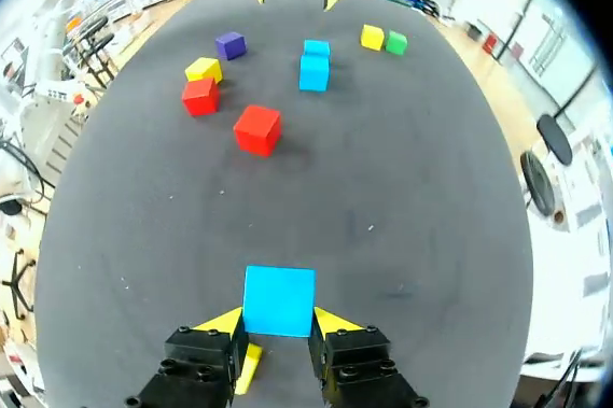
object width the blue cube at (277, 294):
0.028 m.
